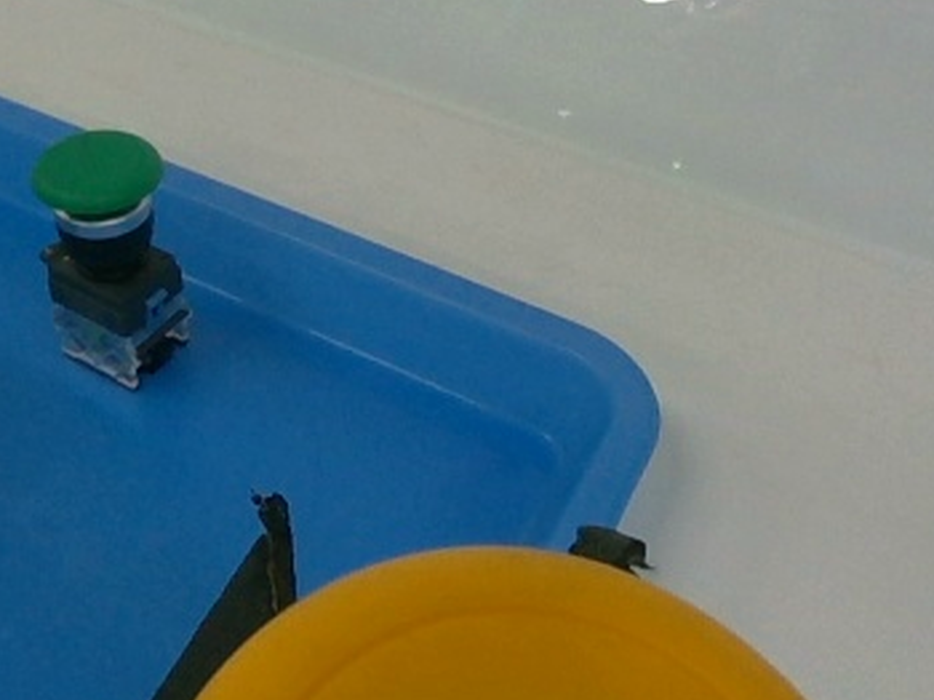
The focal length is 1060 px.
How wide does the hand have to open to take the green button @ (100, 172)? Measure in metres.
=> It's about 0.037 metres across.
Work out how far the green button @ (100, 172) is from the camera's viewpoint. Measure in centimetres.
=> Depth: 30.8 centimetres.
